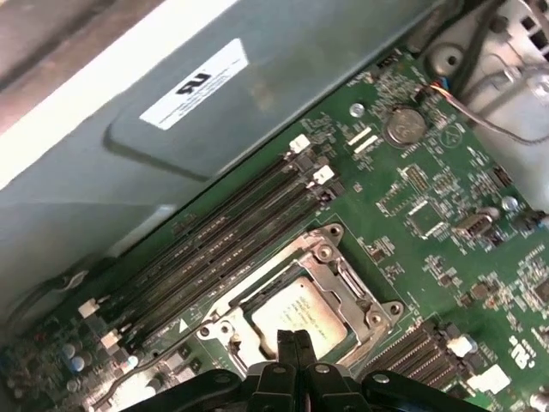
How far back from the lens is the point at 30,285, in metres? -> approx. 0.150 metres
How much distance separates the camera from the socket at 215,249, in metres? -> approx. 0.192 metres
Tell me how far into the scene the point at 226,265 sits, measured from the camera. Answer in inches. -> approx. 7.6 inches
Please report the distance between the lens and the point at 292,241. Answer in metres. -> approx. 0.192 metres
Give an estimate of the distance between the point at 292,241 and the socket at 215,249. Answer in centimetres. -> approx. 4.3 centimetres
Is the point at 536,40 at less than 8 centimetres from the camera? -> no
